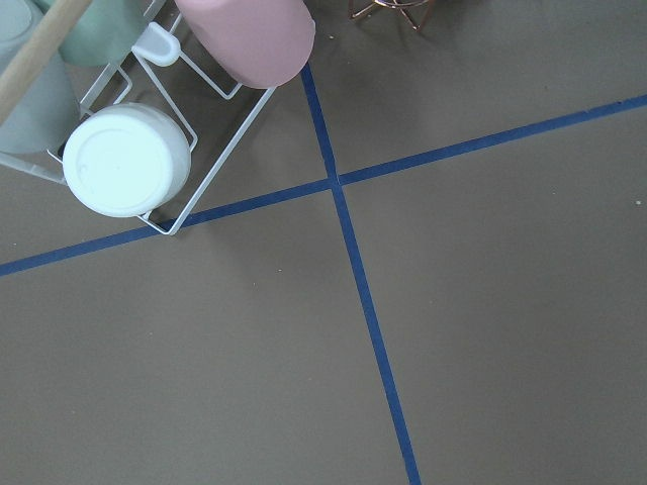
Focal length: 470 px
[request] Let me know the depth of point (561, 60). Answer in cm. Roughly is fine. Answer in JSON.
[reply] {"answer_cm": 42}
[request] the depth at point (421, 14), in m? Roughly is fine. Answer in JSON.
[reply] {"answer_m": 0.42}
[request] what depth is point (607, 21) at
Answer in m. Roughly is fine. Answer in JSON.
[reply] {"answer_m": 0.42}
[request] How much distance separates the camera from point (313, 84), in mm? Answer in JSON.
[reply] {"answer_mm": 424}
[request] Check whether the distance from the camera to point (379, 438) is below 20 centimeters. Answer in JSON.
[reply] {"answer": false}
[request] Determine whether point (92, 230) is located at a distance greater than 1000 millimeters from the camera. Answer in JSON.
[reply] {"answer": false}
